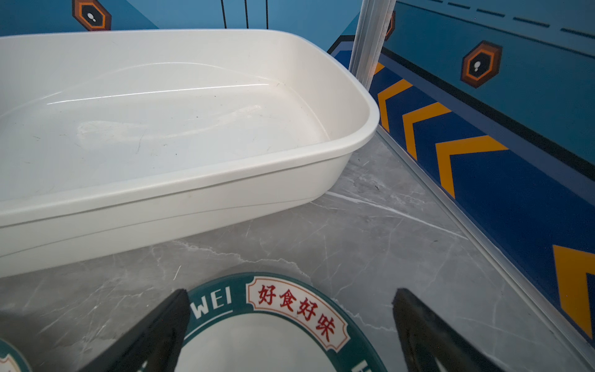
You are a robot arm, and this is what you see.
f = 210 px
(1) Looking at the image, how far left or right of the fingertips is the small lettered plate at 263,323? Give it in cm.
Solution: left 1.8 cm
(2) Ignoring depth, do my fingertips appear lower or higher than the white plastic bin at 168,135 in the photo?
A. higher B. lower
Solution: B
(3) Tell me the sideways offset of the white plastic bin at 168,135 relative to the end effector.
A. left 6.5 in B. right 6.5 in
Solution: A
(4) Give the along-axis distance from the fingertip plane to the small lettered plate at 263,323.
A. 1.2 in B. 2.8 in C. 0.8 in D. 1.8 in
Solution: A
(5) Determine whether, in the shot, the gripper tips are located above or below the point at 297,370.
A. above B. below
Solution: A
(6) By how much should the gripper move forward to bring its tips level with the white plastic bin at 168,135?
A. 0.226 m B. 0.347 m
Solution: A
